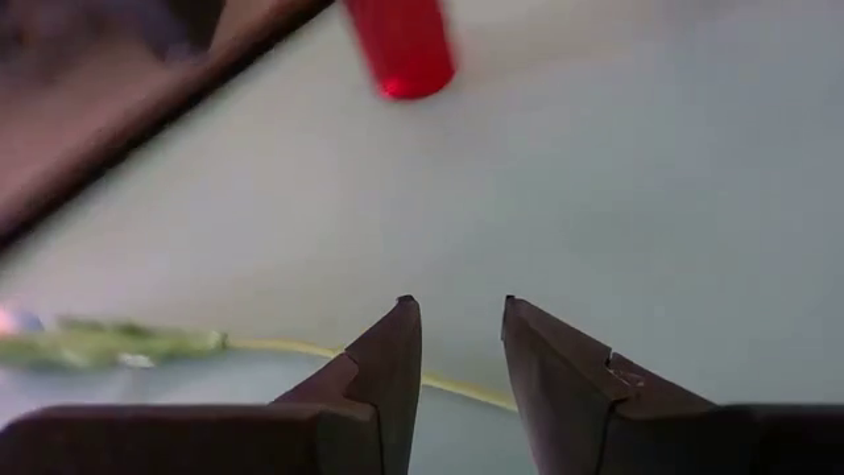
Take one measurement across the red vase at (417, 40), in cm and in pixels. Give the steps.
True span ≈ 4.4 cm
Endpoints: (364, 53), (446, 34)
Span in the image = √((446 - 364)² + (53 - 34)²) = 84 px
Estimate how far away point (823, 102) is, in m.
0.185
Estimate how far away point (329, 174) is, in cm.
22.8
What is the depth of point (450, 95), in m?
0.238
